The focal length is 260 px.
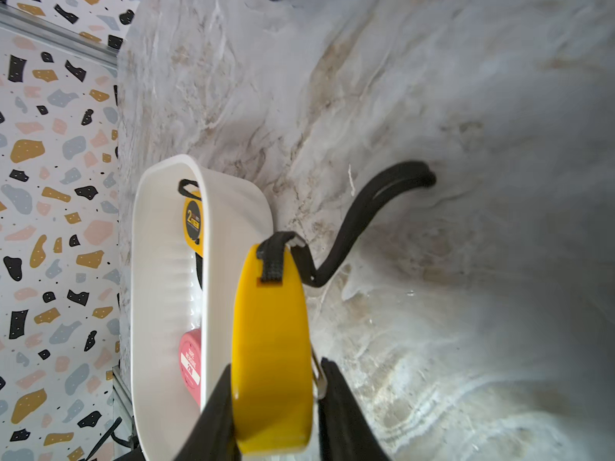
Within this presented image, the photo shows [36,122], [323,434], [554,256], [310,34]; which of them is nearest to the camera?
[323,434]

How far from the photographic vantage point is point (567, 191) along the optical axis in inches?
4.05

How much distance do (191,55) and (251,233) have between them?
0.869 ft

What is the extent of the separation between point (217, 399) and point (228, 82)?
0.260m

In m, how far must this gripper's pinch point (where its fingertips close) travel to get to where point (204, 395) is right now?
0.083

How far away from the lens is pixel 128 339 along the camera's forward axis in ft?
1.650

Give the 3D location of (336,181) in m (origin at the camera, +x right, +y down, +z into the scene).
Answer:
(0.017, -0.029, 0.167)

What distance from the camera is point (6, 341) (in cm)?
46.4

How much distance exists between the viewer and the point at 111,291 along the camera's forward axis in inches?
23.62

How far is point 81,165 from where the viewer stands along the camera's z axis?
0.564 metres

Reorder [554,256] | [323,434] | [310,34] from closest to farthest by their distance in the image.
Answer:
[323,434], [554,256], [310,34]

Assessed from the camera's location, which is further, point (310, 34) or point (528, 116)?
point (310, 34)

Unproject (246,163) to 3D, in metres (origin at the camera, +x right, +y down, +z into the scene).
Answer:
(-0.056, -0.057, 0.230)

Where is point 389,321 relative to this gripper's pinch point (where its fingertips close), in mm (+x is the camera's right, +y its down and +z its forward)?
(52, -5, 49)

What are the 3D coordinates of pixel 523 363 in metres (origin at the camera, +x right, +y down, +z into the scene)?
(0.083, 0.048, 0.110)

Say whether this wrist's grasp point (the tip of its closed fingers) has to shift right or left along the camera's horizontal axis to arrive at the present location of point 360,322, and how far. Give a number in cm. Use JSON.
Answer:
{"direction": "right", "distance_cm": 3.9}

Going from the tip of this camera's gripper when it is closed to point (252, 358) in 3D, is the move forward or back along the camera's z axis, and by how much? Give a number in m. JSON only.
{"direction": "back", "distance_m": 0.030}

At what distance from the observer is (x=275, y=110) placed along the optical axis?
204 mm

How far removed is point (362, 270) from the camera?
0.155 m

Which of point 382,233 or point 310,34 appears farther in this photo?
point 310,34

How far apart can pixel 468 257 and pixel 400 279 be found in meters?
0.032

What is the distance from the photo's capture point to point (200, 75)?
29.0 centimetres

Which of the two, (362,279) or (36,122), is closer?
(362,279)

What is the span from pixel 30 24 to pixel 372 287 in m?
0.836

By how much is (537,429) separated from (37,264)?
30.65 inches

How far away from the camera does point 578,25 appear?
0.101 meters

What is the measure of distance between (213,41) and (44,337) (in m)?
0.665
